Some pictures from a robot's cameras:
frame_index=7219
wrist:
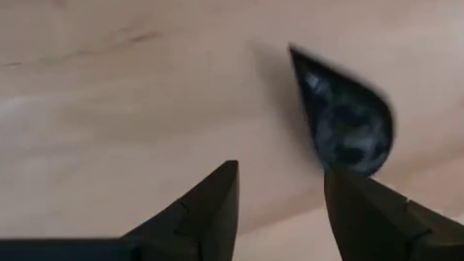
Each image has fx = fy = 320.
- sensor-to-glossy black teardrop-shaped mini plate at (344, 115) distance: 0.15 m
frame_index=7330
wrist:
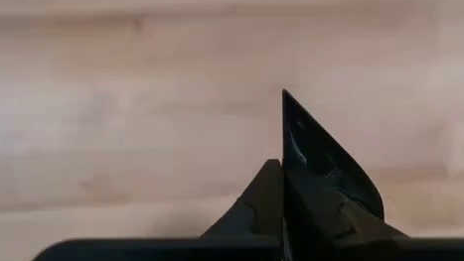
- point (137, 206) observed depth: 0.25 m
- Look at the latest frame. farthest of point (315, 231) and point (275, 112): point (275, 112)
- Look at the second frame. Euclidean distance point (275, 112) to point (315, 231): 0.17 m
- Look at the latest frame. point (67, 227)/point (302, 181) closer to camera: point (302, 181)
